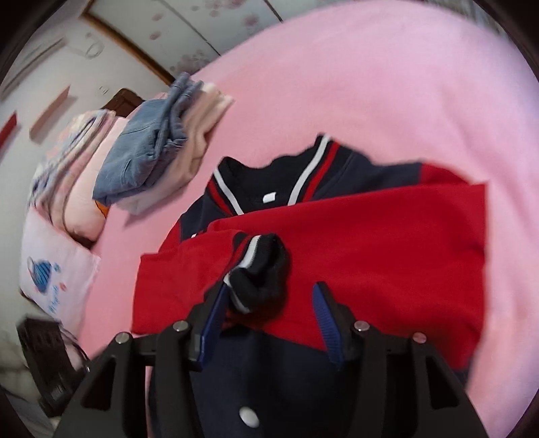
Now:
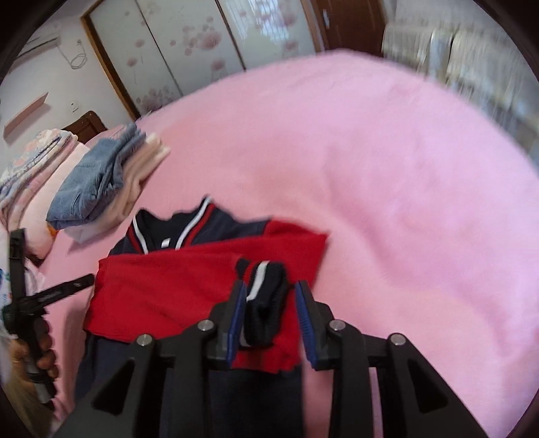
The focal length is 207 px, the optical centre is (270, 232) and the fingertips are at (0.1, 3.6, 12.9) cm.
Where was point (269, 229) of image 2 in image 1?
[425, 175]
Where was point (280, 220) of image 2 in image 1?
[433, 164]
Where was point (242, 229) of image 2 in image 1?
[387, 175]
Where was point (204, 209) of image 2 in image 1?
[323, 150]
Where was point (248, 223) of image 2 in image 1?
[392, 167]
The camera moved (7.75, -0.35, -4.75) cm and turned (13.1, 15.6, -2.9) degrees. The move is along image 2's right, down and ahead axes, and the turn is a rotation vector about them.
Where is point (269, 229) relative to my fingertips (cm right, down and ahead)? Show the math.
In image 1: (425, 175)
Lens distortion: too large to triangulate
Estimated depth: about 18.8 cm
Right of the camera = (x - centre x) * depth / focal length = (269 - 270) * 18.8 / 207 = -0.1 cm
Down from the camera = (y - centre y) * depth / focal length = (229 - 232) * 18.8 / 207 = -0.3 cm
From the fingertips = (right, down, depth) - fingertips = (-0.1, -0.3, 18.8) - (0.1, 3.6, 12.9) = (-0.2, -3.9, 5.9) cm
Between the fingers? no
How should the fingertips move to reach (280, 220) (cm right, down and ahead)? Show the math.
In image 1: (433, 164)
Lens distortion: too large to triangulate
Estimated depth: about 19.2 cm
Right of the camera = (x - centre x) * depth / focal length = (280 - 270) * 19.2 / 207 = 0.9 cm
Down from the camera = (y - centre y) * depth / focal length = (220 - 232) * 19.2 / 207 = -1.1 cm
From the fingertips = (right, down, depth) - fingertips = (0.9, -1.1, 19.2) - (0.1, 3.6, 12.9) = (0.8, -4.7, 6.3) cm
Between the fingers? no
